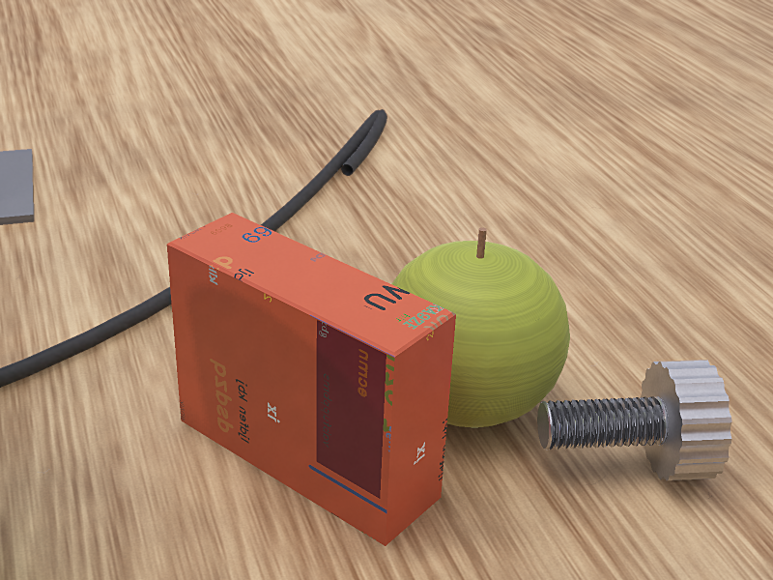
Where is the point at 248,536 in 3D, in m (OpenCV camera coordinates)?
(-0.041, 0.074, 0.327)

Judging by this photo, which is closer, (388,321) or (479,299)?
(388,321)

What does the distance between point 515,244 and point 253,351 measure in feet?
0.623

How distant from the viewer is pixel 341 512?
0.332 meters

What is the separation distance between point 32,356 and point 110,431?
4.8cm

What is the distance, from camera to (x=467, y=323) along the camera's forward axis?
0.339m

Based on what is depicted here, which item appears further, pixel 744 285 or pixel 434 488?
pixel 744 285

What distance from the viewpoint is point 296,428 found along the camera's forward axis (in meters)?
0.330

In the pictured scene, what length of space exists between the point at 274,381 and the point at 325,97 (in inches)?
12.90

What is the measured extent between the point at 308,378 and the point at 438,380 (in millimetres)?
38

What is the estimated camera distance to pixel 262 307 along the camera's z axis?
31.6 cm

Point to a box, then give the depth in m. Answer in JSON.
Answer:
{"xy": [313, 371], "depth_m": 0.313}

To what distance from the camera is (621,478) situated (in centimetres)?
35.5

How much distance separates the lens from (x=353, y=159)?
54.0 centimetres

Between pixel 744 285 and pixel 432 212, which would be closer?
pixel 744 285

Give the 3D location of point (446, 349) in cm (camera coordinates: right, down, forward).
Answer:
(1.7, 1.7, 31.0)

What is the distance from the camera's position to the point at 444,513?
13.32 inches

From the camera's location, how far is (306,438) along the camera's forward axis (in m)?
0.328
